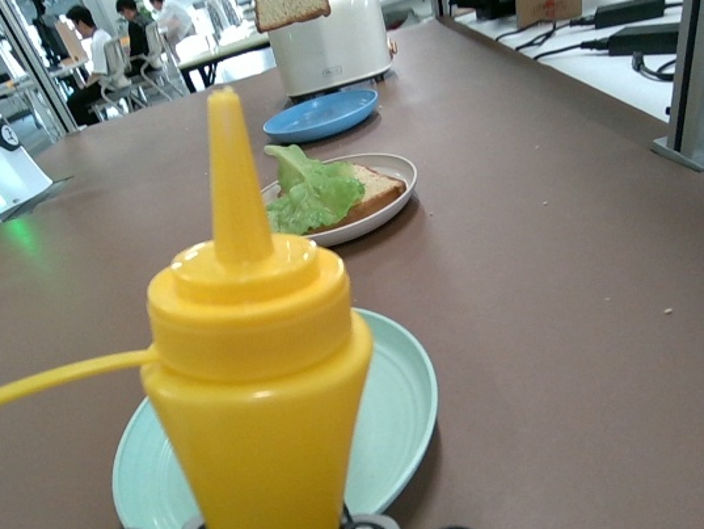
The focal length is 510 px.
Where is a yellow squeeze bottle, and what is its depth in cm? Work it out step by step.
Location: (253, 381)
Opposite edges: (153, 341), (365, 379)
Size in the image = sqrt((365 - 153)^2 + (379 - 341)^2) = 215 px
Actual size: about 3.9 cm
Depth = focal length * actual size / size in the image = 510 * 3.9 / 215 = 9.3 cm
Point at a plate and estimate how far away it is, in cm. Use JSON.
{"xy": [396, 420], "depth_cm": 29.1}
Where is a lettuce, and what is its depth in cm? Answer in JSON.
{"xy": [320, 190], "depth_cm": 51.3}
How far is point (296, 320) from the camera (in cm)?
8.5
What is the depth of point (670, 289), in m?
0.33
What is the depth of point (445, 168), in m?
0.58
